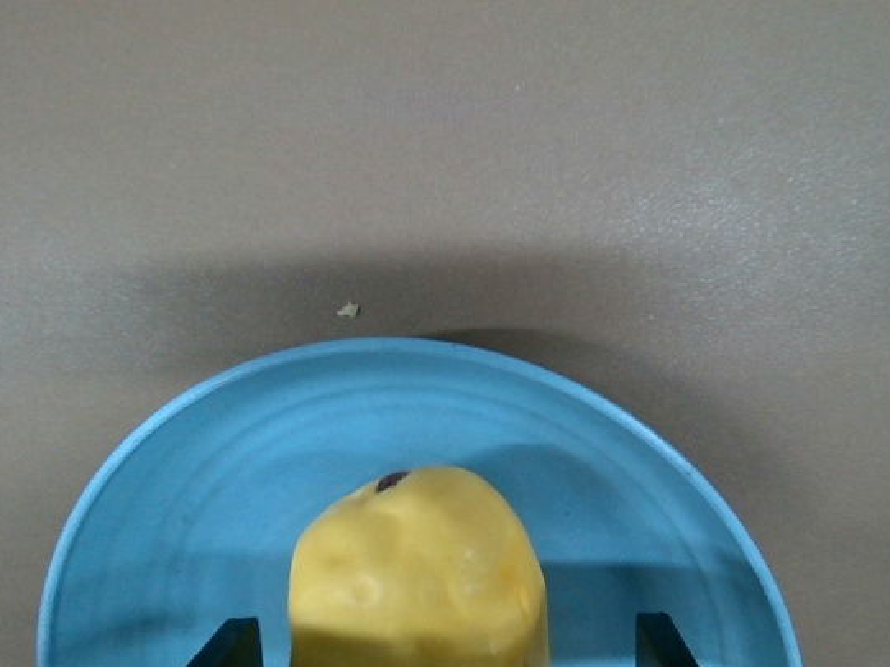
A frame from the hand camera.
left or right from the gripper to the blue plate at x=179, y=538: left
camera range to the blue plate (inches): 6.9
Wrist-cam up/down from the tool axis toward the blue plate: up
